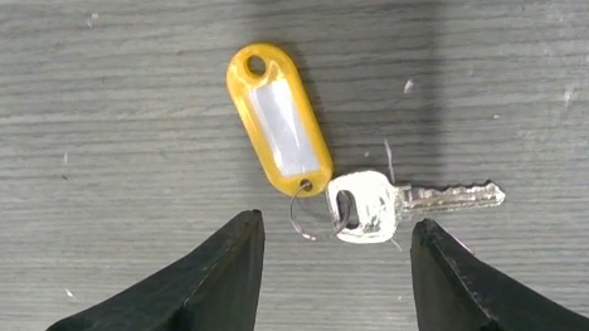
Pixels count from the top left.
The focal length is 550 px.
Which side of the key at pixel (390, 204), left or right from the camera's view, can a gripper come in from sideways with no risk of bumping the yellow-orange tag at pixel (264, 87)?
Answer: right
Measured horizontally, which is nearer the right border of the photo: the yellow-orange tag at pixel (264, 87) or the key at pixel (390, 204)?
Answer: the key
